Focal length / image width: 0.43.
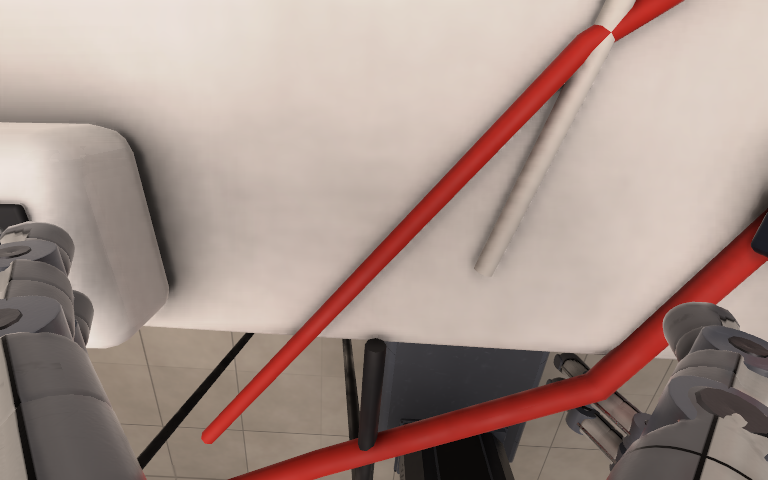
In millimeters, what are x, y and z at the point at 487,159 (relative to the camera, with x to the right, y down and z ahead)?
(44, -34, 146)

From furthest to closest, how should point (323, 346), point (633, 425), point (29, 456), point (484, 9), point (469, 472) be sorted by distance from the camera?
point (323, 346) > point (469, 472) > point (633, 425) > point (484, 9) > point (29, 456)

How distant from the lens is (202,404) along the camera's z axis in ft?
4.146

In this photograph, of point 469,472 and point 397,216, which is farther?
point 469,472

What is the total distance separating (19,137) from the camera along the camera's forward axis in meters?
0.112

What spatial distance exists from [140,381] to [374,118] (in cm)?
148.1

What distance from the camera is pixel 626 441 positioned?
0.189m

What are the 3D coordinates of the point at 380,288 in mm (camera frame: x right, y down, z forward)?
(-2, 25, 180)

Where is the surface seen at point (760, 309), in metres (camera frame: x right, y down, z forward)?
(0.202, 0.037, 0.185)

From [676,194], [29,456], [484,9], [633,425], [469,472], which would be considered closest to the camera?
[29,456]

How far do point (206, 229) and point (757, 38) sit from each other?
24.6cm

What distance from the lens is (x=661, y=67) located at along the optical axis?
13.9 cm

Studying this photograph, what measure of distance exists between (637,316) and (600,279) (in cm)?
3.4

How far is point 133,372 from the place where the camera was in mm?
1204

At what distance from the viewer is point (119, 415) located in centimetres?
128.6

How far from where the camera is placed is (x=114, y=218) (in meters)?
0.135

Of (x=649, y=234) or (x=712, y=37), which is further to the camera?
(x=649, y=234)

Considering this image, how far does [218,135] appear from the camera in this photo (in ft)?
0.490

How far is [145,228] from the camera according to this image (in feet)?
0.500

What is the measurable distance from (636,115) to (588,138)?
0.067ft

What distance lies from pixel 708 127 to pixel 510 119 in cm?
8.9

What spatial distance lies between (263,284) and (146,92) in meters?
0.098
